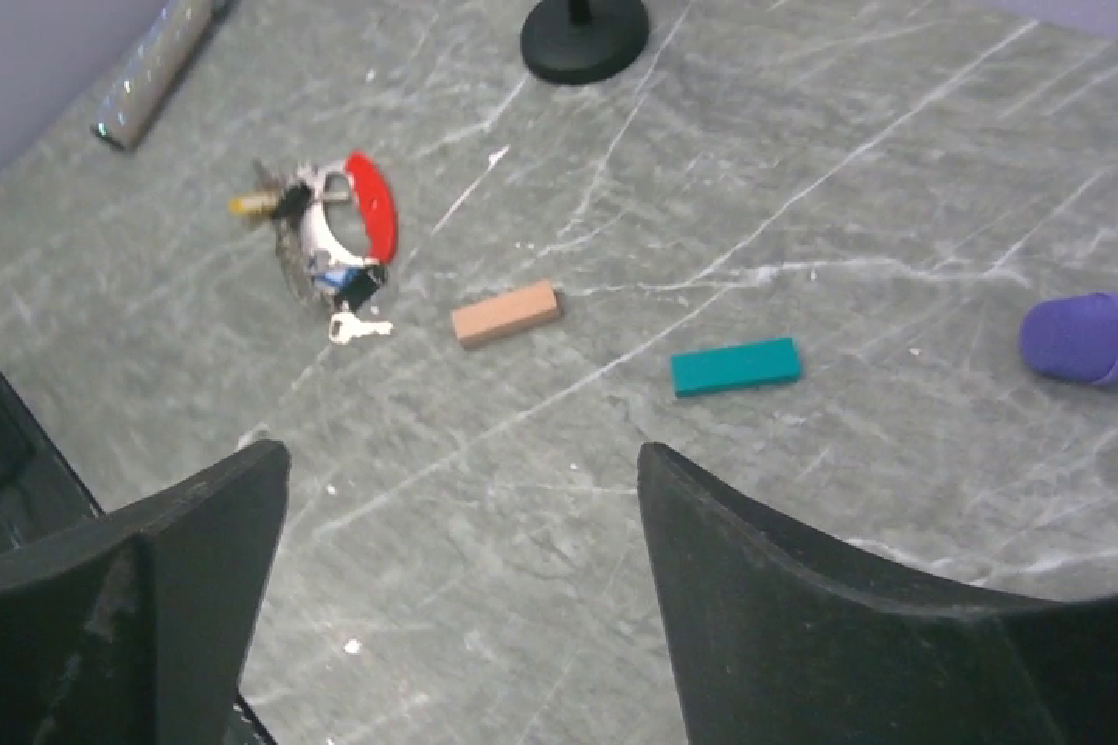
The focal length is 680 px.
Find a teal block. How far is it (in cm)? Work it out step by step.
Location: (727, 368)
Opposite edges: (673, 376), (798, 358)
Span in pixels = sqrt((798 - 673)^2 + (376 - 358)^2) = 126 px
Actual span: about 7.5 cm
Depth = focal length * actual span / span in pixels = 680 * 7.5 / 126 = 40.5 cm
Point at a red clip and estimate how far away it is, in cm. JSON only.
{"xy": [370, 187], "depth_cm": 58.0}
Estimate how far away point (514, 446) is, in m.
0.453
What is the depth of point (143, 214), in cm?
65.0
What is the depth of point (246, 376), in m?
0.538
